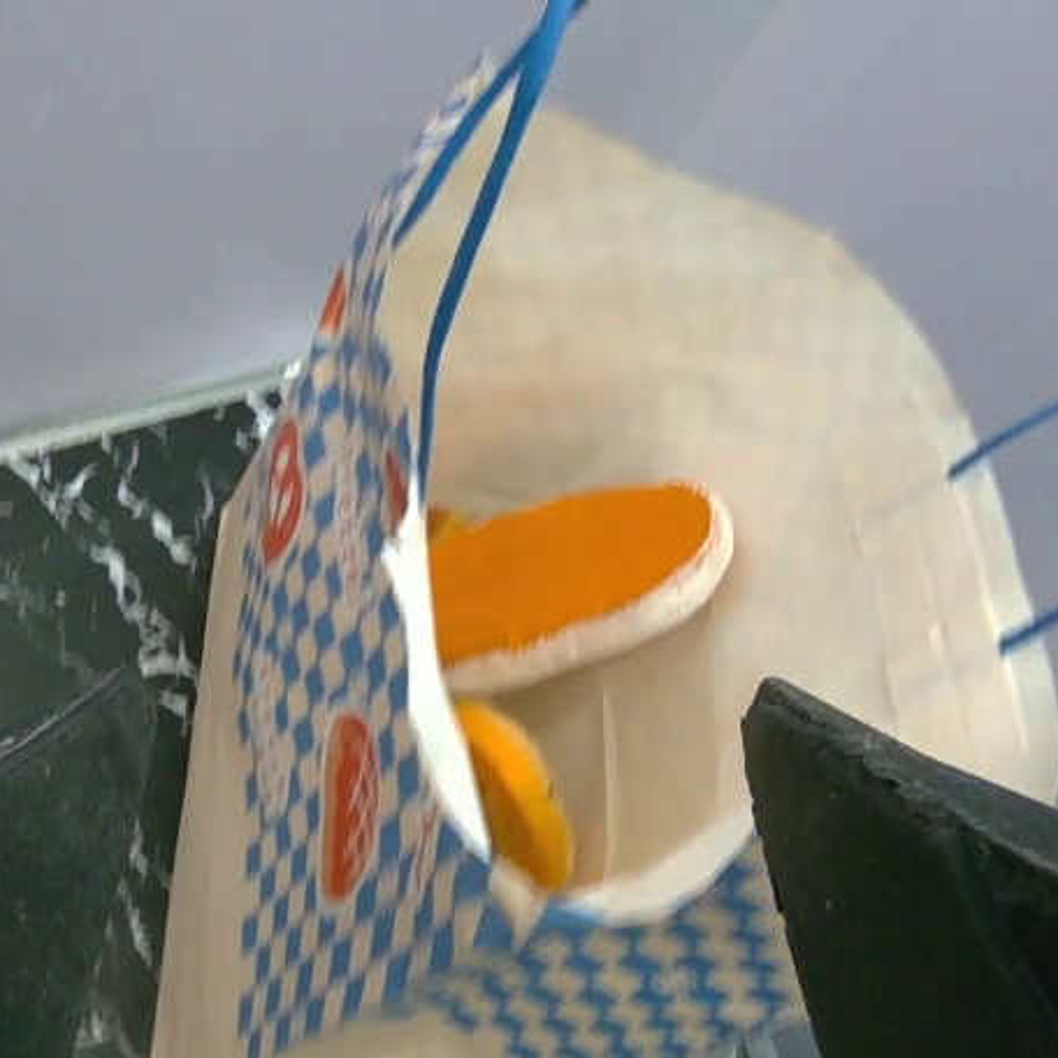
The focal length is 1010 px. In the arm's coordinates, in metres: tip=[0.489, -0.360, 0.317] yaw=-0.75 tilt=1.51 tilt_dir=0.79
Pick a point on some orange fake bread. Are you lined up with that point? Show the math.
Orange fake bread: pixel (578, 574)
Going straight down, the gripper lands at: (96, 1053)
Gap right in the image ≈ 0.138 m
Gap up in the image ≈ 0.173 m
Image right, in the arm's axes = (cos(yaw), sin(yaw)) = (cos(-0.75), sin(-0.75)) = (0.732, -0.682)
Image up, in the arm's axes = (-sin(yaw), cos(yaw)) = (0.682, 0.732)
Move = gap right × image right + gap up × image up = 0.138 × (0.732, -0.682) + 0.173 × (0.682, 0.732) = (0.219, 0.033) m
Target = tip + move = (0.489, -0.360) + (0.219, 0.033) = (0.708, -0.327) m
Distance to move = √(0.219² + 0.033²) = 0.221 m
Lined up (within 0.02 m)? 0.221 ≥ 0.02, so no
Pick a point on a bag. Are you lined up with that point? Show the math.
Bag: pixel (680, 346)
Going straight down, the gripper lands at: (96, 1053)
Gap right in the image ≈ 0.147 m
Gap up in the image ≈ 0.241 m
Image right, in the arm's axes = (cos(yaw), sin(yaw)) = (cos(-0.75), sin(-0.75)) = (0.732, -0.682)
Image up, in the arm's axes = (-sin(yaw), cos(yaw)) = (0.682, 0.732)
Move = gap right × image right + gap up × image up = 0.147 × (0.732, -0.682) + 0.241 × (0.682, 0.732) = (0.272, 0.076) m
Target = tip + move = (0.489, -0.360) + (0.272, 0.076) = (0.761, -0.284) m
Distance to move = √(0.272² + 0.076²) = 0.282 m
Lined up (within 0.02 m)? 0.282 ≥ 0.02, so no
